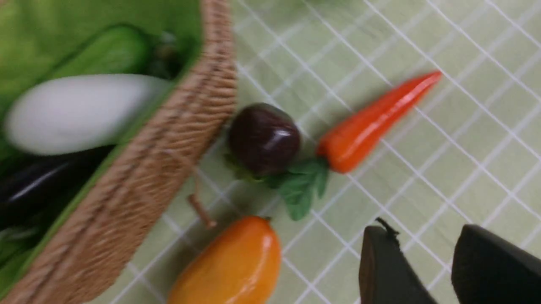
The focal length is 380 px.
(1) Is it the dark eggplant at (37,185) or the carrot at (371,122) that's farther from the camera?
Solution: The carrot.
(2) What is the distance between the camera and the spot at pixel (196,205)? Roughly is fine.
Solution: ~33cm.
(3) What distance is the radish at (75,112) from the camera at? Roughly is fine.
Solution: ~26cm.
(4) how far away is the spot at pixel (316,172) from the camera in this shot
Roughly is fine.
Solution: ~34cm.
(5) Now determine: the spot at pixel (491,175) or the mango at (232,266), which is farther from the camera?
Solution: The spot at pixel (491,175).
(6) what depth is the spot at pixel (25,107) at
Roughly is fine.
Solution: ~26cm.
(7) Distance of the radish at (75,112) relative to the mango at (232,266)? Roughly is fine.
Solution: ~15cm.
